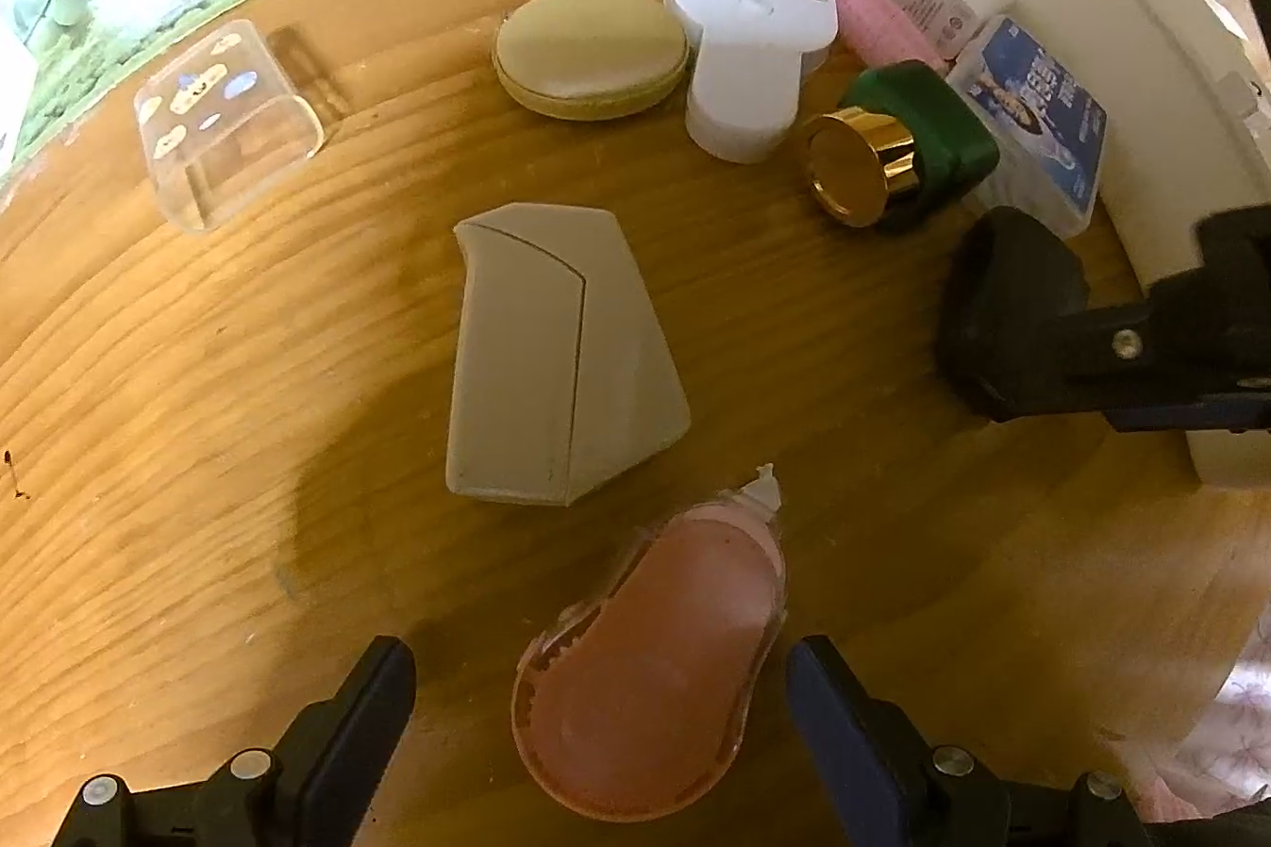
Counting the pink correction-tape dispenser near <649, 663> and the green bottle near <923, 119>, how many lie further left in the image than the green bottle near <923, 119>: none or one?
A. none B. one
B.
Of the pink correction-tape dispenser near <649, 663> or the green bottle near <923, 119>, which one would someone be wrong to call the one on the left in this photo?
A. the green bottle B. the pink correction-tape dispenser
A.
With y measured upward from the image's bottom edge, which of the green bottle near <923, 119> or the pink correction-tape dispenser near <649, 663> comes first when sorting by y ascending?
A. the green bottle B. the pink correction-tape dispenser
B.
